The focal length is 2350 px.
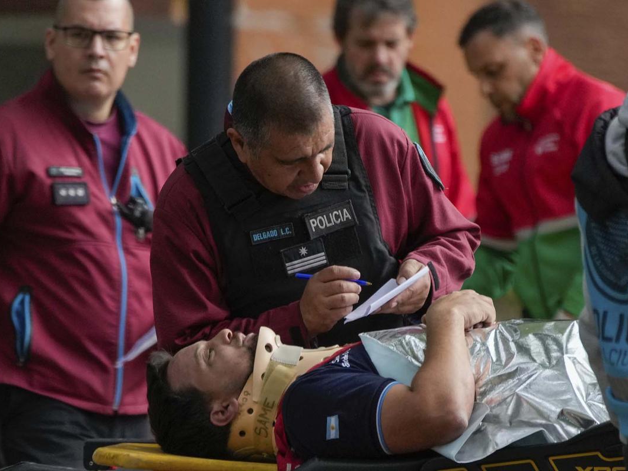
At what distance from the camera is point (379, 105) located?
37.9 feet

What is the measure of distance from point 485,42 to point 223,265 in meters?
4.42

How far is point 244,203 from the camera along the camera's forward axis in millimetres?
7382

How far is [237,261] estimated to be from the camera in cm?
748

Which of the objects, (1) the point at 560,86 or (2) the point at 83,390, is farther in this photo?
(1) the point at 560,86

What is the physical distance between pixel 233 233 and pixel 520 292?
4.66m

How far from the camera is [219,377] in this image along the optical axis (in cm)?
725

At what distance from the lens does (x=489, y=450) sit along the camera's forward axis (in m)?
6.03

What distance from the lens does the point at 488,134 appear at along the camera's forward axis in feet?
40.8

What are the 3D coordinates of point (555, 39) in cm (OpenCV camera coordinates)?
(225, -182, 2186)

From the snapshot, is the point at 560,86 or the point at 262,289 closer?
the point at 262,289

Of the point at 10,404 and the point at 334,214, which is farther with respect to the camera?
the point at 10,404

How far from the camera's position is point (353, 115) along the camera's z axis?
25.5ft

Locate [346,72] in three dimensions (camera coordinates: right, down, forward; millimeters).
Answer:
(163, -805, 11610)

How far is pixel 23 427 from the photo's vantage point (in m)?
8.96

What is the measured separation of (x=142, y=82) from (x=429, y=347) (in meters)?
10.5

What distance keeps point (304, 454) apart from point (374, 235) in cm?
122

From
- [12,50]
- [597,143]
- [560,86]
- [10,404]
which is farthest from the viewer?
[12,50]

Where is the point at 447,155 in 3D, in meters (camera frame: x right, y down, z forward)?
(0.68, -0.41, 11.93)

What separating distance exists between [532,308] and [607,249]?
690 cm

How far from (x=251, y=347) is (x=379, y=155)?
0.85m

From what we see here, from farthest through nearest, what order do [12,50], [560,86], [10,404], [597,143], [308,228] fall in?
1. [12,50]
2. [560,86]
3. [10,404]
4. [308,228]
5. [597,143]

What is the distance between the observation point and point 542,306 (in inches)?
461
